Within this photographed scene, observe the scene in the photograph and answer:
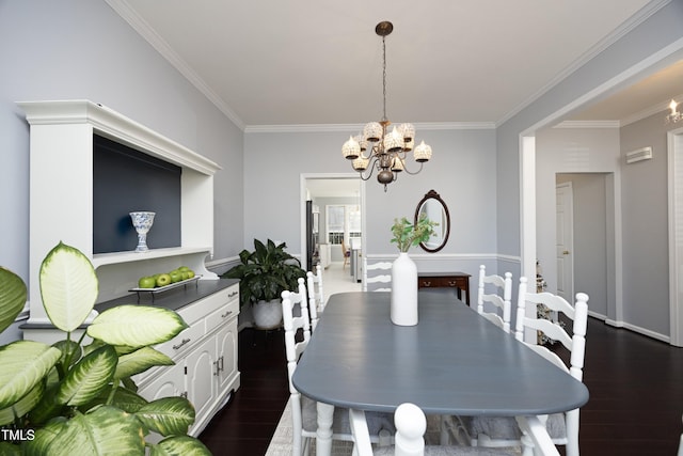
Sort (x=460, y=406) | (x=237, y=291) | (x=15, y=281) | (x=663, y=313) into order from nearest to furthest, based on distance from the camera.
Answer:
(x=15, y=281)
(x=460, y=406)
(x=237, y=291)
(x=663, y=313)

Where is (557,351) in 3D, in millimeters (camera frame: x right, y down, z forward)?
(2502, 1433, 3484)

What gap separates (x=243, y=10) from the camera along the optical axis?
2014mm

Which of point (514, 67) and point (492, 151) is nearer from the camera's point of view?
point (514, 67)

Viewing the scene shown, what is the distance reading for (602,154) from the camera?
4.11 meters

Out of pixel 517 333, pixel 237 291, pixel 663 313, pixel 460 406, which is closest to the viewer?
pixel 460 406

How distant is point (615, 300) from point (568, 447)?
13.3ft

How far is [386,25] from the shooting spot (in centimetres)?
215

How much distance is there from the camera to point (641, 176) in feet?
12.4

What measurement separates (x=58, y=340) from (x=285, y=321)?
100cm

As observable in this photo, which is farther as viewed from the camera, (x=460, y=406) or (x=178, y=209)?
(x=178, y=209)

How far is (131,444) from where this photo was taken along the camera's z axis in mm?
544

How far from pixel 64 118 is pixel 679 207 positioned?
17.8 feet

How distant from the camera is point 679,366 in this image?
9.54 ft

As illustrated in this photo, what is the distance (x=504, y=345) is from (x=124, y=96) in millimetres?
2669

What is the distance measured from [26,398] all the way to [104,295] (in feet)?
4.37

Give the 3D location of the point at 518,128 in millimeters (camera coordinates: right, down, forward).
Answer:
(2162, -1215, 3684)

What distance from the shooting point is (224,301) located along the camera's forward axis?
229 centimetres

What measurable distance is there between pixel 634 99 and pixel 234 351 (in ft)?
16.4

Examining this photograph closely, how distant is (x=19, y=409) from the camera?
652mm

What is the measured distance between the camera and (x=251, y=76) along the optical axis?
9.43 ft

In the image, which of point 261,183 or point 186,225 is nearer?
point 186,225

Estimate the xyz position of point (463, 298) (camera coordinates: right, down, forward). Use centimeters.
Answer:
(168, 97, 413)
